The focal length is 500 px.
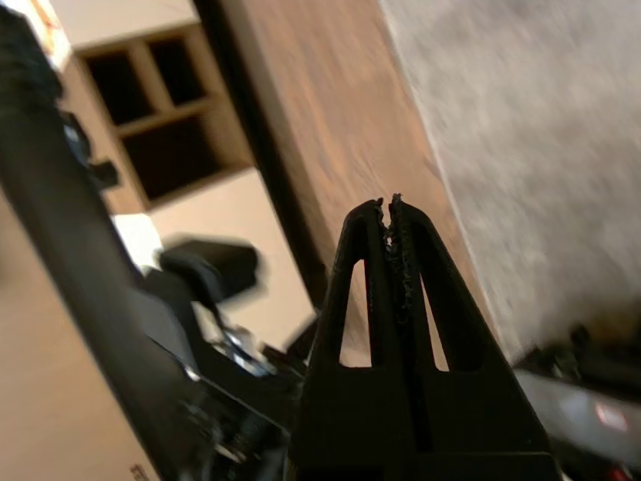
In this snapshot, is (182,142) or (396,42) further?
(182,142)

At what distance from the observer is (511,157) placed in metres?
0.753

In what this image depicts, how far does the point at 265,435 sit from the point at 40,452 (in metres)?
1.011

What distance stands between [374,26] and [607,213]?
0.497 meters

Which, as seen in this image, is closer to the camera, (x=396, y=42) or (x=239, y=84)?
(x=396, y=42)

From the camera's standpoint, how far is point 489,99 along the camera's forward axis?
0.743m

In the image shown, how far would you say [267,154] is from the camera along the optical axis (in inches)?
53.98

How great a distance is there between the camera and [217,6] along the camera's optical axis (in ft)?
4.121

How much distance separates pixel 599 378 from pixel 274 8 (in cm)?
95.0

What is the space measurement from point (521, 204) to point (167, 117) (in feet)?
2.450

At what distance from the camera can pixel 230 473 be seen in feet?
1.985

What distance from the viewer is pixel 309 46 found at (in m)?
1.040

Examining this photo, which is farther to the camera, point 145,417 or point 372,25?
point 145,417

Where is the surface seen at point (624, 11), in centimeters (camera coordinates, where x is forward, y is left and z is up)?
(54.8, -34.8, 26.2)

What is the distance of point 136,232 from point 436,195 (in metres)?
0.697

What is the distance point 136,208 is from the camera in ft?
3.599

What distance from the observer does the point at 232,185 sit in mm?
1176

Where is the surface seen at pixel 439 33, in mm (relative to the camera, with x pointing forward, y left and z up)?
(764, -186, 323)

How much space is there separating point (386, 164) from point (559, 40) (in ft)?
1.433

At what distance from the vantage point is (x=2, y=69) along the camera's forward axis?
1.115m

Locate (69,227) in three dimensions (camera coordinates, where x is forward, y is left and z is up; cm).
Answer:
(124.1, 61.6, 3.2)

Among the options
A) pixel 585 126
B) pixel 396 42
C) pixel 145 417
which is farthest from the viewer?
pixel 145 417

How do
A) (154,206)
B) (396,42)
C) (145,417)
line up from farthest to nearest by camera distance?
(145,417) > (154,206) > (396,42)
